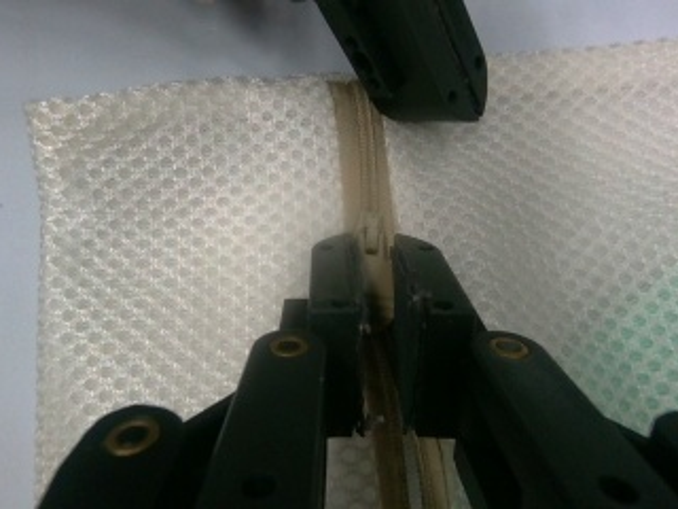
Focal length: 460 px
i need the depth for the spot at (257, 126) 11.9 cm
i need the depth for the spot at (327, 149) 11.9 cm
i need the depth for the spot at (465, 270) 11.6 cm
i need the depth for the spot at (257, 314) 11.1 cm
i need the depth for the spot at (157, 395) 10.6 cm
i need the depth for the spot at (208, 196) 11.7 cm
